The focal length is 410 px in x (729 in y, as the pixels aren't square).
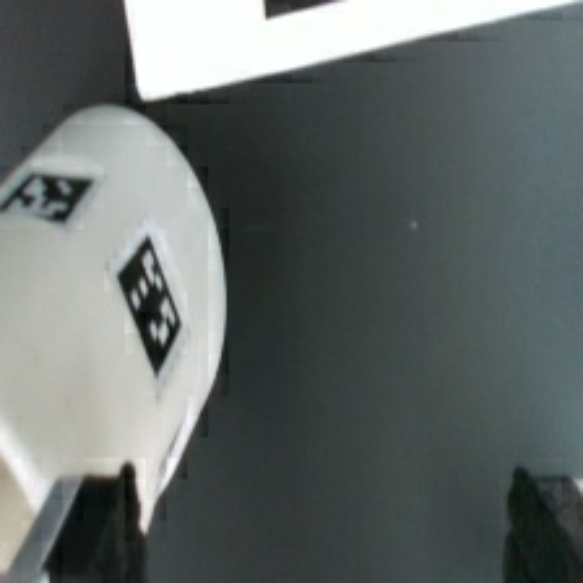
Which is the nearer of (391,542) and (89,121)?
(89,121)

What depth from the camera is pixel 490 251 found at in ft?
0.58

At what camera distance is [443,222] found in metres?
0.17

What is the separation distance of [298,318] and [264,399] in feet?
0.09

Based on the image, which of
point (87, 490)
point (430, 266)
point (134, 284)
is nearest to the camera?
point (87, 490)

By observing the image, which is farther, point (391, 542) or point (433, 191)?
point (391, 542)

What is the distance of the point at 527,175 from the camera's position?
0.17m

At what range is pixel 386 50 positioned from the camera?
0.16 meters

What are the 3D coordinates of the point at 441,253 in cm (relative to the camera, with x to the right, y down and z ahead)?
(6.2, -0.8, 17.7)

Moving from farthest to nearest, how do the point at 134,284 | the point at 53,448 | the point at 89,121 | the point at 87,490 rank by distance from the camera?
1. the point at 89,121
2. the point at 134,284
3. the point at 53,448
4. the point at 87,490

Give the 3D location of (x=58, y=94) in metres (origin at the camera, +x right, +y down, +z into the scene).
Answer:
(-0.094, -0.043, 0.164)

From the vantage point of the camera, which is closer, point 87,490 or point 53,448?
point 87,490

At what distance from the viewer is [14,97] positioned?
164mm

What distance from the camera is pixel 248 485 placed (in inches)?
7.74

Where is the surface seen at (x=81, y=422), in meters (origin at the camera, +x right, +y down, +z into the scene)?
(-0.060, 0.022, 0.116)

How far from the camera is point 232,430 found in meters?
0.19

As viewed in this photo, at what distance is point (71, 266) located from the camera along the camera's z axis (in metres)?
0.12

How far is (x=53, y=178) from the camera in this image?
0.451 ft

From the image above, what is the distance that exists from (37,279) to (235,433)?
96 mm

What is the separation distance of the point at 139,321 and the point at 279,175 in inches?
2.59

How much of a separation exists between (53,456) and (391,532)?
0.15 m

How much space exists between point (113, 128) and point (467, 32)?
0.14 metres
